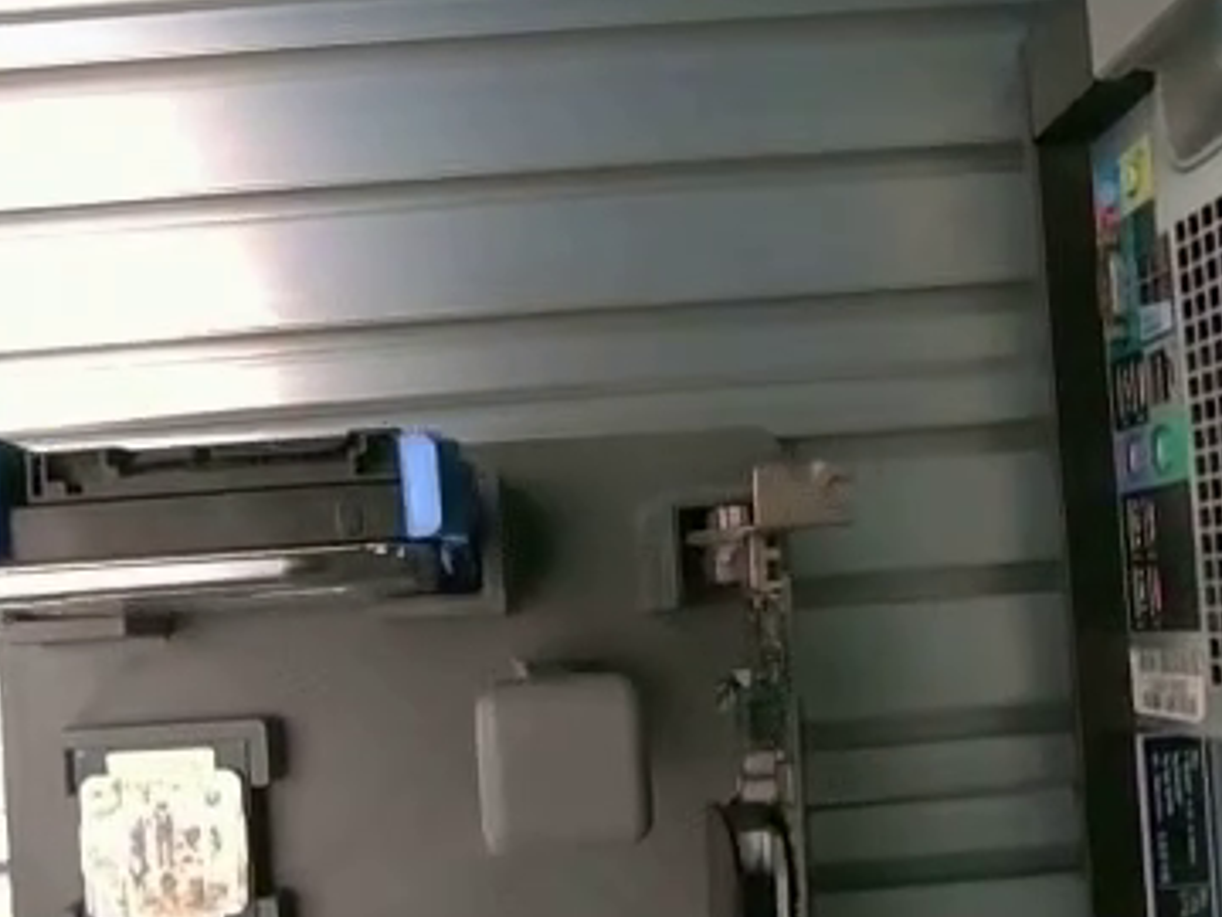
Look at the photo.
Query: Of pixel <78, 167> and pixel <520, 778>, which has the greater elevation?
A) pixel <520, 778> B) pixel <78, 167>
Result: A
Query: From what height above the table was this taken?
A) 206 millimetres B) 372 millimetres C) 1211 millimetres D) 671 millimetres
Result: B
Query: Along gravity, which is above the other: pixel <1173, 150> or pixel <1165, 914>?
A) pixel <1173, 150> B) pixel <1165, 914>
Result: A
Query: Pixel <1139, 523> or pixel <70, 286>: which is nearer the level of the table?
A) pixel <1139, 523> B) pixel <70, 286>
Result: B
